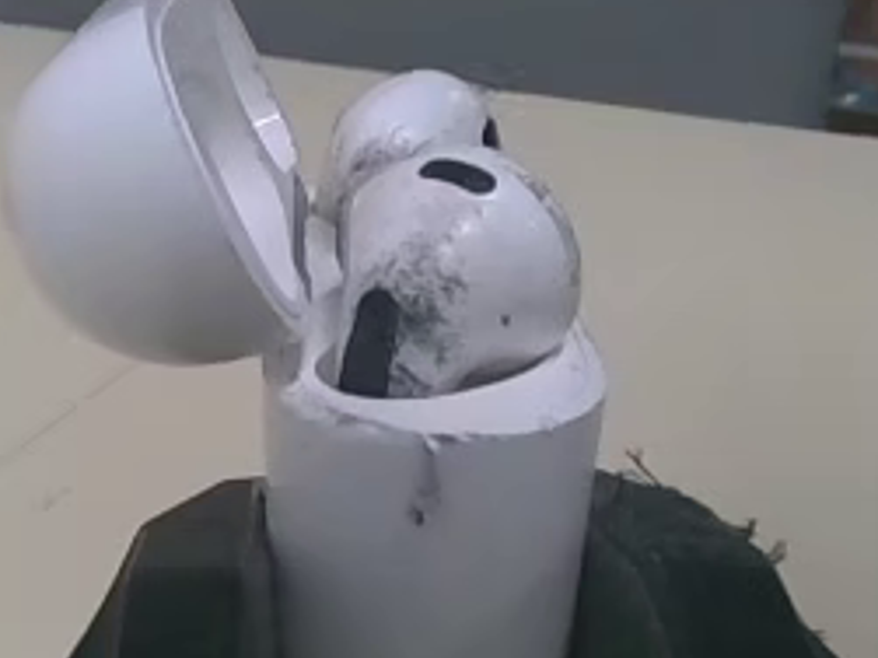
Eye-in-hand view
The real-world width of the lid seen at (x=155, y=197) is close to 17 mm.
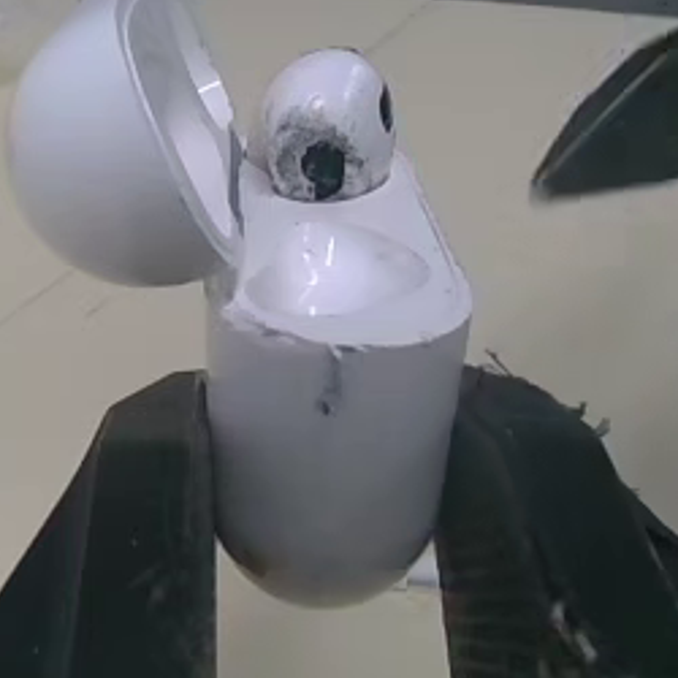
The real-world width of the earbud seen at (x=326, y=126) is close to 10 mm.
